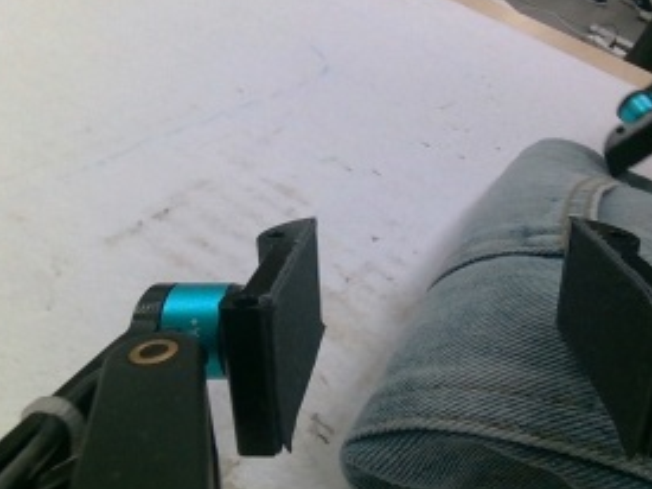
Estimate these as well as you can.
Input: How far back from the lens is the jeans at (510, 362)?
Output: 0.097 m
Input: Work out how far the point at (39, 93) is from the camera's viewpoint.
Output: 0.246 m
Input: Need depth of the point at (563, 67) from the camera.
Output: 0.380 m
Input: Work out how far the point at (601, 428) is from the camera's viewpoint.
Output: 0.083 m
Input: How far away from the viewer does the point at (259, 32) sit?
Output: 0.331 m
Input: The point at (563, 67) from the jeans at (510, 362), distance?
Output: 0.357 m
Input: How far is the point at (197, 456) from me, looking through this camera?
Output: 0.055 m
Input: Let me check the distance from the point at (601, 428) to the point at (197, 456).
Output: 0.068 m
